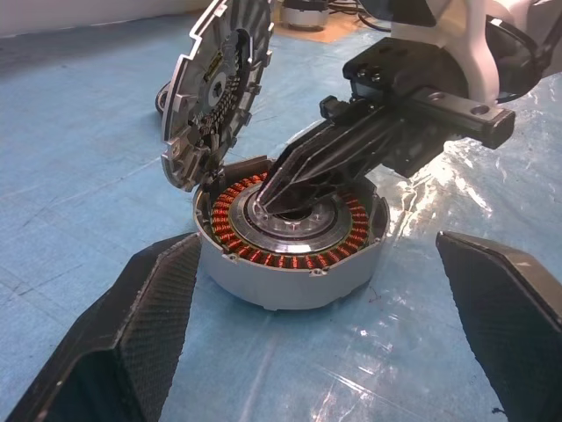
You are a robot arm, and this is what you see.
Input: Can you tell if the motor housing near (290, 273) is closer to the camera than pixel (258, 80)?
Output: Yes
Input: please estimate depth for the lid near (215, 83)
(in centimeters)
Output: 14.5 cm
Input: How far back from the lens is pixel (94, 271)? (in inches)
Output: 6.6 in
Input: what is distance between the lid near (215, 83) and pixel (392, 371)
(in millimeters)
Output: 136 mm
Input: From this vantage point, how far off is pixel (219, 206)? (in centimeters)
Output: 17.2 cm
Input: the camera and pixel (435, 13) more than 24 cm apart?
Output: No
